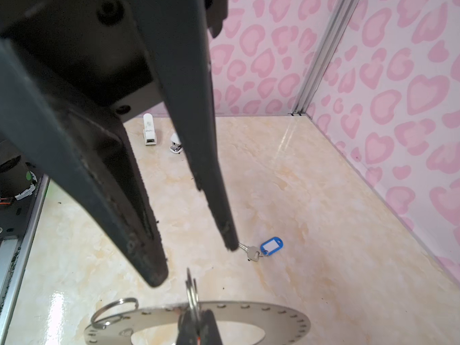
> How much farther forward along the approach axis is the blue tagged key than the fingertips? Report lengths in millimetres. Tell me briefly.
Close to 260 mm.
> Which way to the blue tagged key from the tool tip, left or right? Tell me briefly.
The blue tagged key? right.
